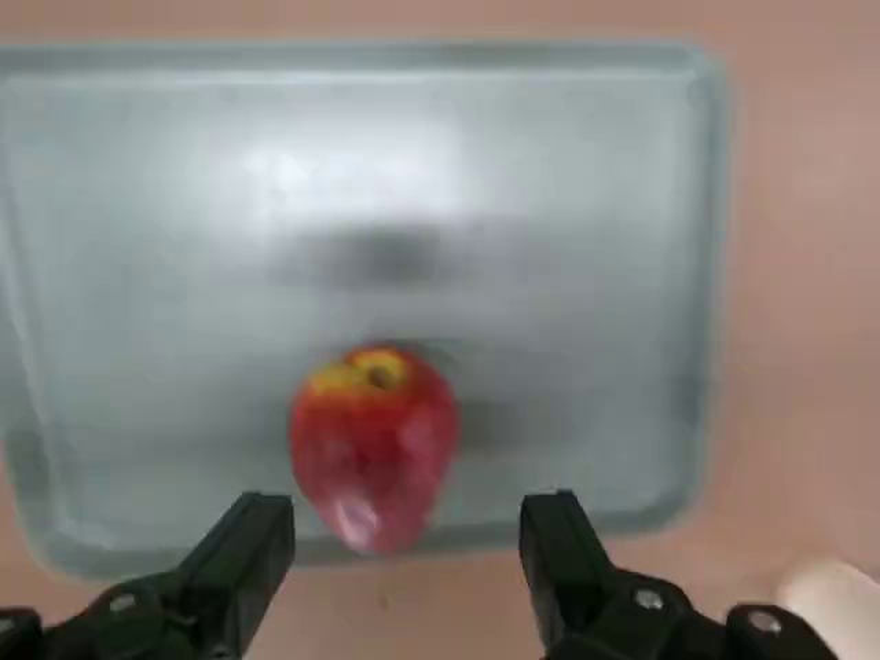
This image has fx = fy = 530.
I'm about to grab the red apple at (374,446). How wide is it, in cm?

6.8 cm

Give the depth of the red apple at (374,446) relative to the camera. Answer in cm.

20.6 cm

